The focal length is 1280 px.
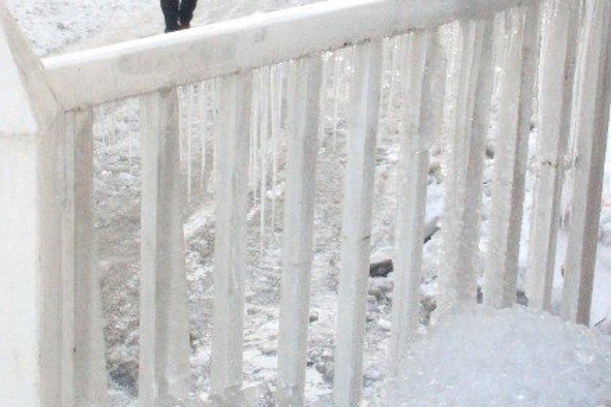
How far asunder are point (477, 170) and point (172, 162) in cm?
126

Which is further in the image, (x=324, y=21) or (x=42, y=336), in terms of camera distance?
(x=324, y=21)

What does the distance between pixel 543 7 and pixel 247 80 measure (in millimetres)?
1402

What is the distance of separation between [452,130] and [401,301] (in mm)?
509

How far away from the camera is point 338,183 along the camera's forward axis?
24.1 ft

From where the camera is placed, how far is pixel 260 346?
5.35 metres

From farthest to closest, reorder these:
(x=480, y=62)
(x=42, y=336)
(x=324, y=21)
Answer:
(x=480, y=62) → (x=324, y=21) → (x=42, y=336)

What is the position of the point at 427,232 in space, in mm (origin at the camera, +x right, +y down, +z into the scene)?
(652, 150, 6954)

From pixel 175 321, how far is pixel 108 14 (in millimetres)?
11329

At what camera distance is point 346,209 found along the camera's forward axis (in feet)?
10.9

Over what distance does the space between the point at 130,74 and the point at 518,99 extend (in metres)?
1.54

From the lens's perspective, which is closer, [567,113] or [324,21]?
[324,21]

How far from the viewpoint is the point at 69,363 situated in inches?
107

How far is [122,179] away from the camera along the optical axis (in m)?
4.02

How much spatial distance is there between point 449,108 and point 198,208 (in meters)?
0.81

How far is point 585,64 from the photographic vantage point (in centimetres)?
419

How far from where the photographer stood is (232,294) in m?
3.08

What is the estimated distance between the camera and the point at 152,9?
14.4 metres

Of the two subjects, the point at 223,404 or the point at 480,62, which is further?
the point at 480,62

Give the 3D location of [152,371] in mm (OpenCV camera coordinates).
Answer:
(-344, 377, 2904)

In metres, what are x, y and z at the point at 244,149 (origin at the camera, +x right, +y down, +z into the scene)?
(-0.14, -0.12, 2.96)

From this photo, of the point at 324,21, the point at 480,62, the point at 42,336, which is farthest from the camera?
the point at 480,62

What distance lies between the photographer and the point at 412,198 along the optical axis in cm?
350
